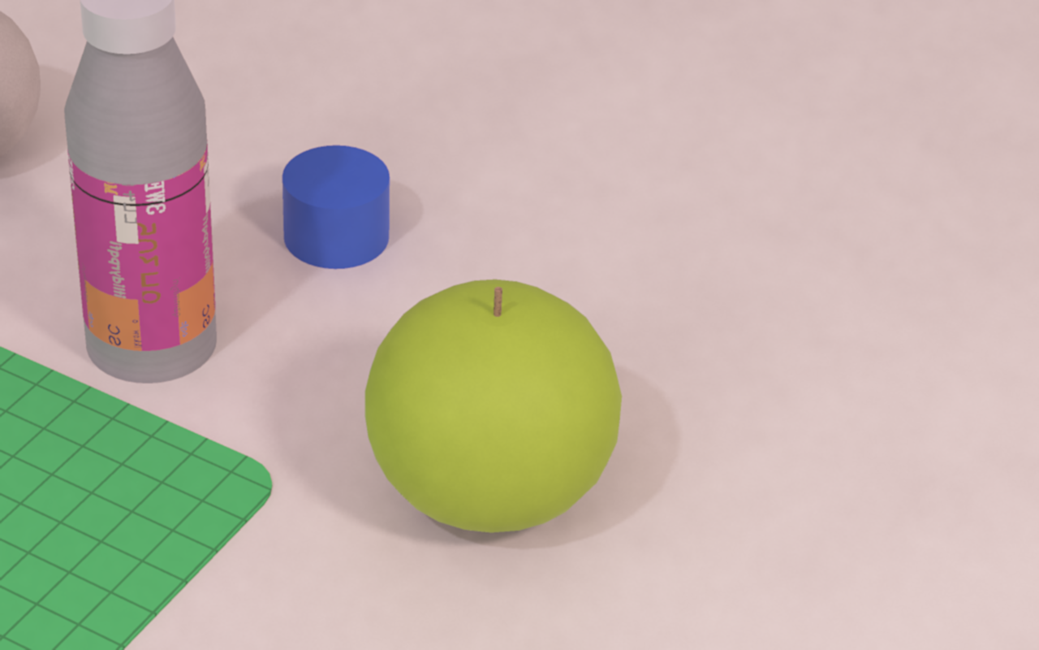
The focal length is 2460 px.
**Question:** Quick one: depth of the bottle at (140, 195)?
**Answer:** Around 80.9 cm

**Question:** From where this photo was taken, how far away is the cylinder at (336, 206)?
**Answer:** Around 89.8 cm

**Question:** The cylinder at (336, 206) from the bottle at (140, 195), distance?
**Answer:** Around 10.6 cm

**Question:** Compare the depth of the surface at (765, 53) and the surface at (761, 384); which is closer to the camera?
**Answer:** The surface at (761, 384)

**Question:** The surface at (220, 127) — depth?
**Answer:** Around 98.2 cm

